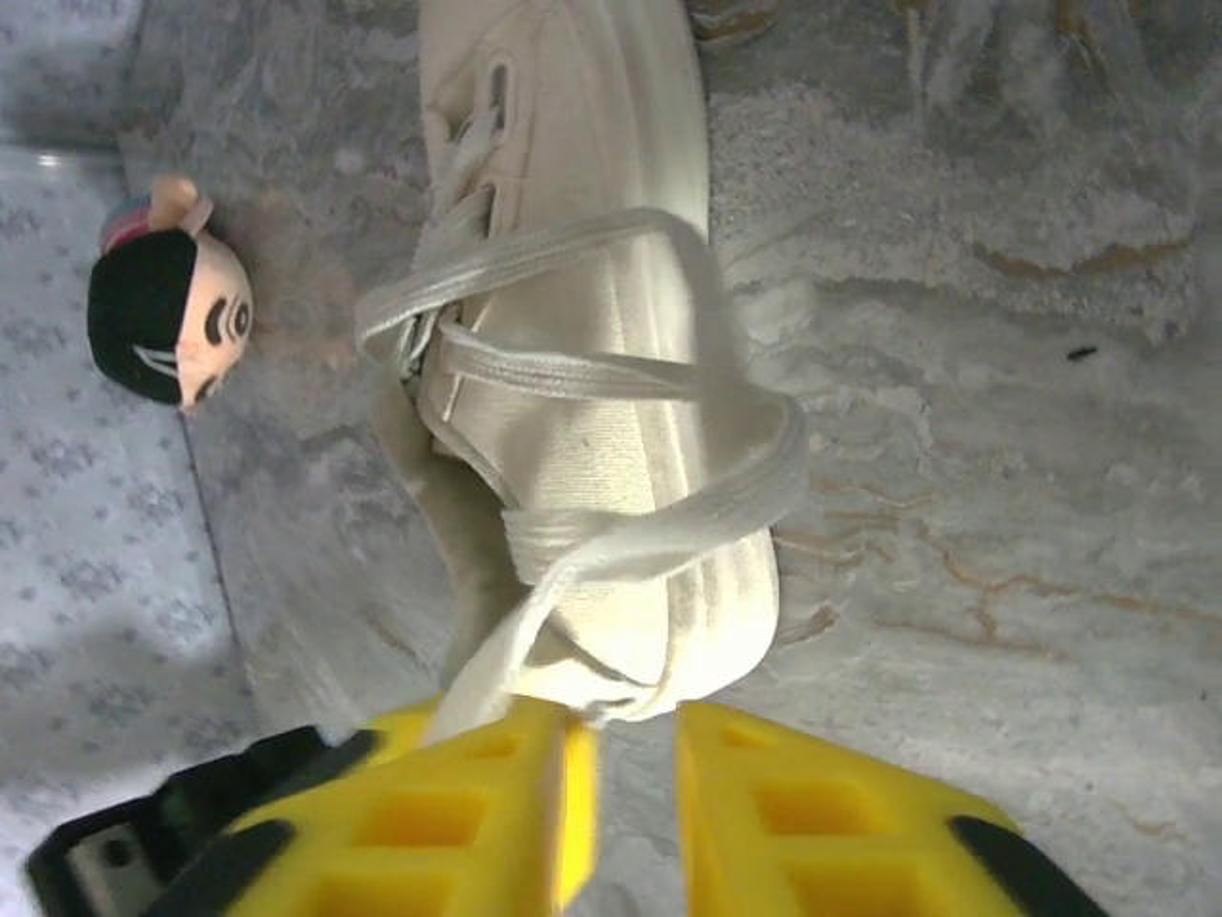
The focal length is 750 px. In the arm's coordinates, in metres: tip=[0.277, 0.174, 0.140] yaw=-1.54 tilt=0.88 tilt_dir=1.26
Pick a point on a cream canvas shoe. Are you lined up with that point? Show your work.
Cream canvas shoe: at (596, 463)
Spot straight below the gripper: (1016, 539)
Offset right in the picture ≈ -0.084 m
Offset up in the picture ≈ 0.016 m
Picture right, in the arm's axes = (cos(yaw), sin(yaw)) = (cos(-1.54), sin(-1.54)) = (0.031, -1.000)
Picture up, in the arm's axes = (-sin(yaw), cos(yaw)) = (1.000, 0.031)
Move = offset right × picture right + offset up × picture up = -0.084 × (0.031, -1.000) + 0.016 × (1.000, 0.031) = (0.013, 0.084) m
Target = tip + move = (0.277, 0.174) + (0.013, 0.084) = (0.290, 0.258) m
Length of the move = √(0.013² + 0.084²) = 0.085 m
Lined up (within 0.02 m)? 0.085 ≥ 0.02, so no
